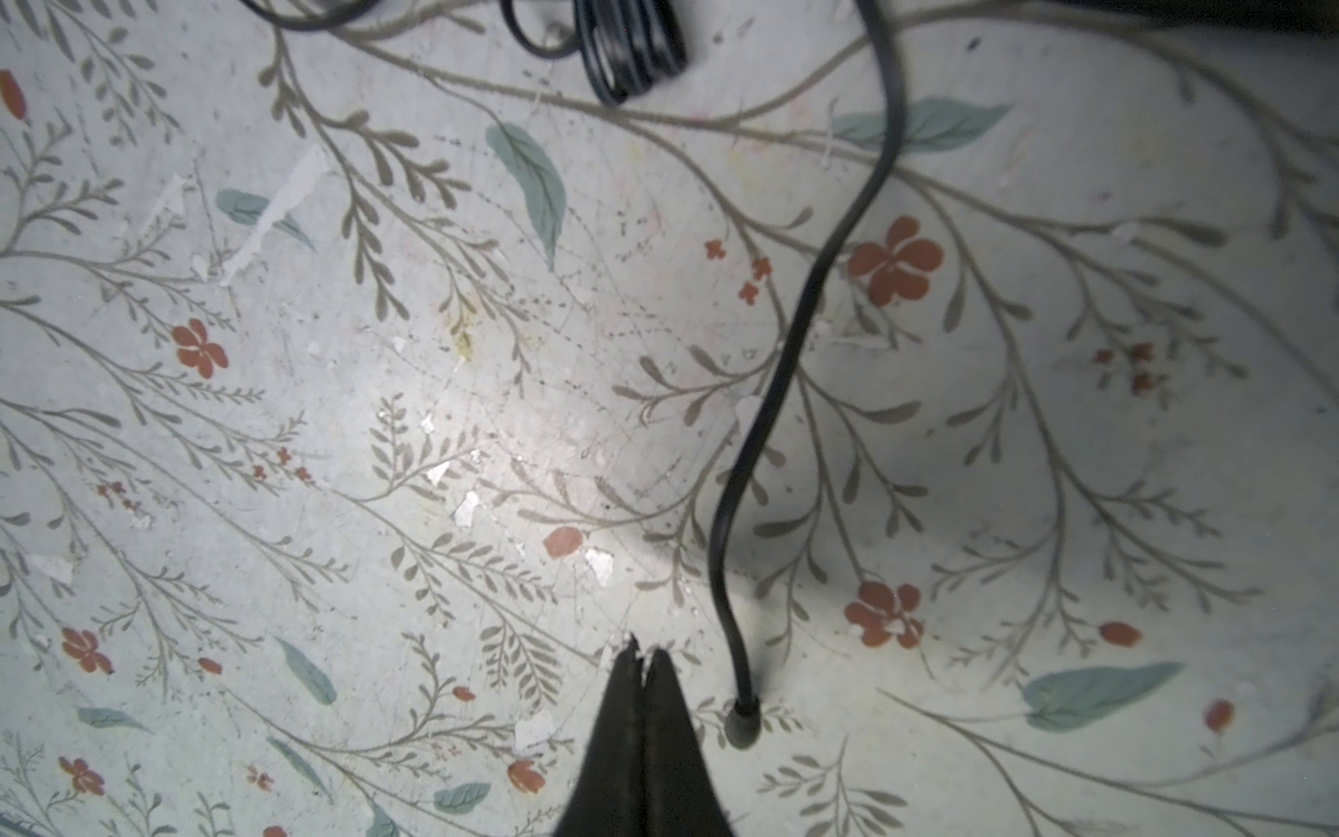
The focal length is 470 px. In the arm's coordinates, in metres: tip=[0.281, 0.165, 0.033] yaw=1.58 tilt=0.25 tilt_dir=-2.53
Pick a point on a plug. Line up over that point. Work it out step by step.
Plug: pixel (743, 724)
Spot straight below the gripper: (655, 592)
Error right in the image ~ 0.025 m
Error up in the image ~ -0.034 m
Image right, in the arm's axes = (cos(yaw), sin(yaw)) = (cos(1.58), sin(1.58)) = (-0.009, 1.000)
Image up, in the arm's axes = (-sin(yaw), cos(yaw)) = (-1.000, -0.009)
Move = error right * image right + error up * image up = 0.025 * (-0.009, 1.000) + (-0.034) * (-1.000, -0.009) = (0.034, 0.025) m
Goal = tip + move = (0.281, 0.165) + (0.034, 0.025) = (0.315, 0.190) m
Distance to move = sqrt(0.034**2 + 0.025**2) = 0.042 m
Lined up to begin with (within 0.02 m)? 0.042 >= 0.02, so no
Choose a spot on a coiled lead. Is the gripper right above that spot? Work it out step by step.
Coiled lead: pixel (630, 51)
Spot straight below the gripper: (655, 592)
Error right in the image ~ -0.002 m
Error up in the image ~ 0.106 m
Image right, in the arm's axes = (cos(yaw), sin(yaw)) = (cos(1.58), sin(1.58)) = (-0.009, 1.000)
Image up, in the arm's axes = (-sin(yaw), cos(yaw)) = (-1.000, -0.009)
Move = error right * image right + error up * image up = -0.002 * (-0.009, 1.000) + 0.106 * (-1.000, -0.009) = (-0.106, -0.003) m
Goal = tip + move = (0.281, 0.165) + (-0.106, -0.003) = (0.175, 0.162) m
Distance to move = sqrt((-0.106)**2 + (-0.003)**2) = 0.106 m
Lined up (within 0.02 m)? 0.106 >= 0.02, so no
